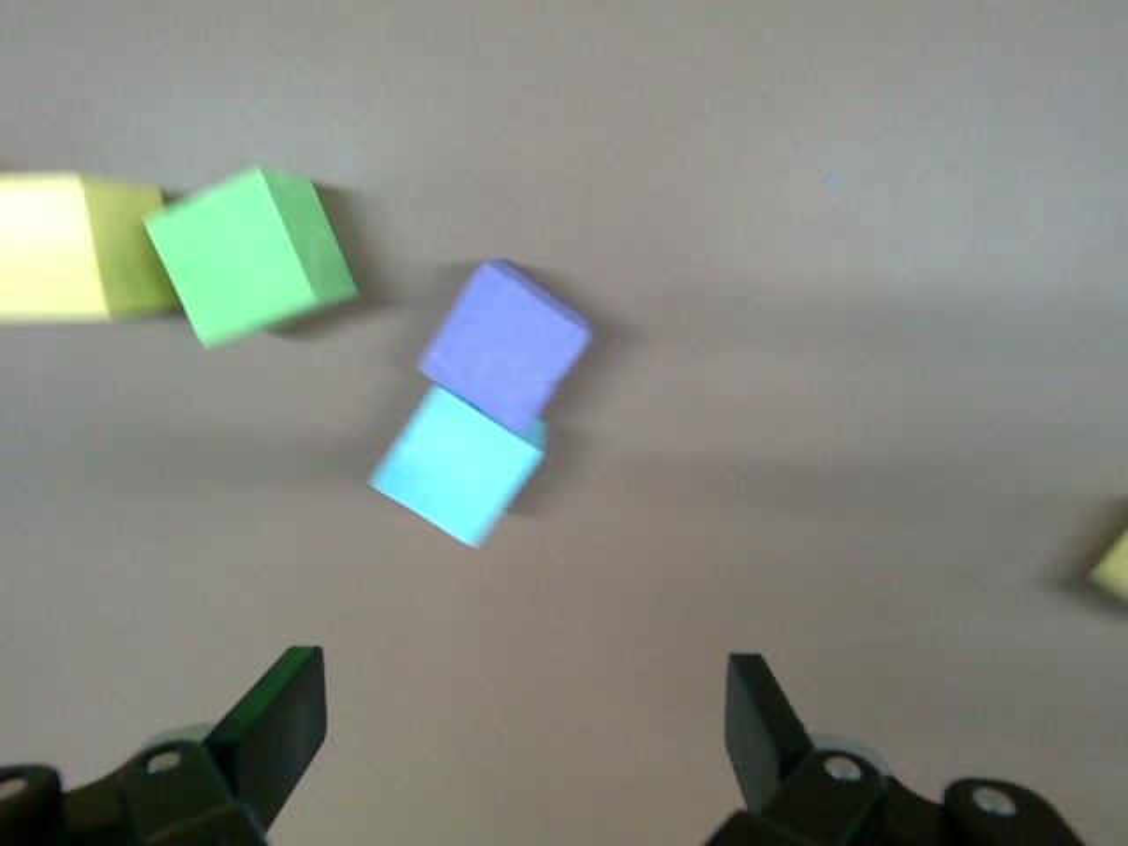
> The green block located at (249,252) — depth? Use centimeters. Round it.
The range from the camera to the green block located at (249,252) is 30 cm.
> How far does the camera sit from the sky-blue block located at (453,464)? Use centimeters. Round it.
The sky-blue block located at (453,464) appears at a camera distance of 33 cm.
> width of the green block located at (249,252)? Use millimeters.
The width of the green block located at (249,252) is 79 mm.
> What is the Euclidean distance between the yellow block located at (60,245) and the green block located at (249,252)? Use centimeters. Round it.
distance from the yellow block located at (60,245) to the green block located at (249,252) is roughly 8 cm
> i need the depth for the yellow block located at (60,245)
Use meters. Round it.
The distance from the camera to the yellow block located at (60,245) is 0.30 m.
